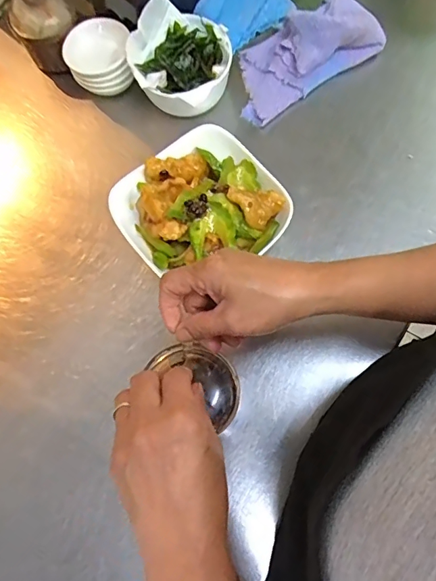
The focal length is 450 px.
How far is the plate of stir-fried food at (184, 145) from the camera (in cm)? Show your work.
Edge pixels: (137, 254), (263, 165)
True size ≈ 15.3 cm
Size in the image = √((263 - 137)² + (254 - 165)²) = 154 px
Distance = focal length · true size / size in the image = 450 · 15.3 / 154 = 44.7 cm
